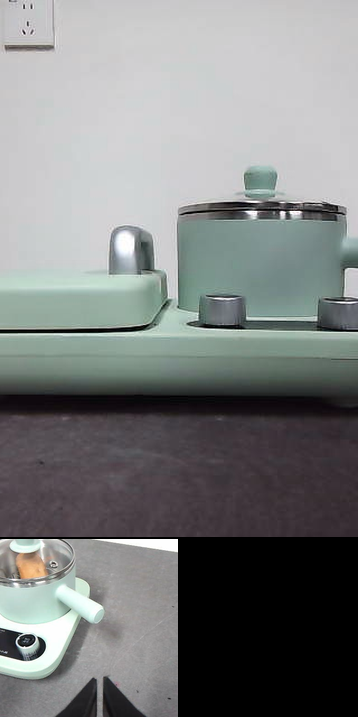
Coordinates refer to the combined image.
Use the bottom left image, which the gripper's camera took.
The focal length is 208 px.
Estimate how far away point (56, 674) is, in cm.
36.9
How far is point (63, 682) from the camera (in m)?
0.360
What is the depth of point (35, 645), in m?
0.321
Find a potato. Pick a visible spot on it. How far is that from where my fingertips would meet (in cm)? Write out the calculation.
Where the fingertips would meet: at (100, 684), depth ≈ 12.3 cm
Potato: at (31, 566), depth ≈ 34.8 cm
Ahead = object depth - fingertip depth = 34.8 - 12.3 = 22.5 cm
Right of the fingertips ≈ -11.4 cm
Down from the fingertips ≈ -14.3 cm
Straight-line distance = sqrt(ahead^2 + right^2 + down^2) = sqrt(22.5^2 + (-11.4)^2 + (-14.3)^2) = 29.0 cm
